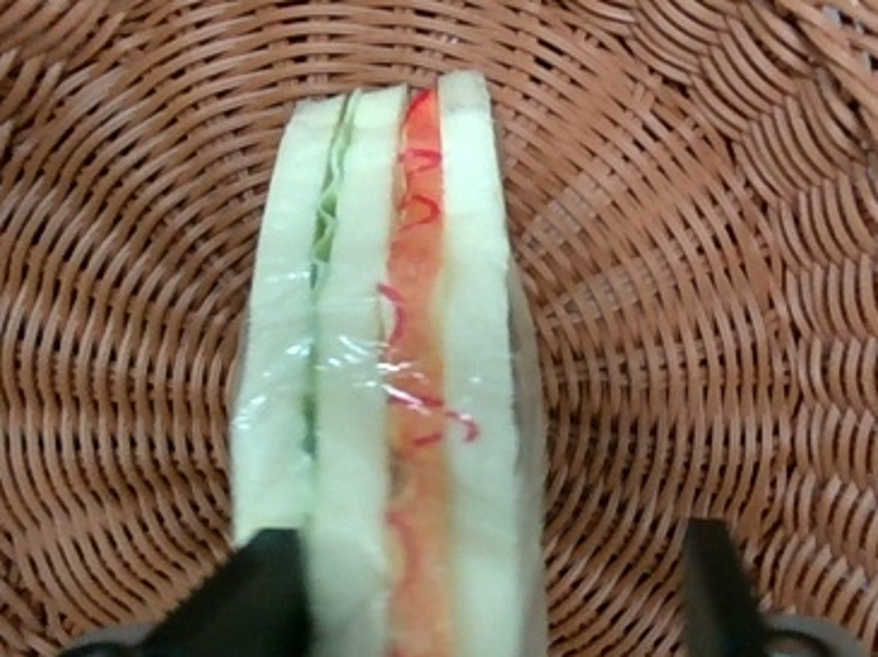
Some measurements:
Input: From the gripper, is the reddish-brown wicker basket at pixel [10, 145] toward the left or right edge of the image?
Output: Left
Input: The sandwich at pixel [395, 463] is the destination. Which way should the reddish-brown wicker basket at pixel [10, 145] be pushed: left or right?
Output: Right
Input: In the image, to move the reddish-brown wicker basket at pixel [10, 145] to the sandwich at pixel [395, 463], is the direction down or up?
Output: Down
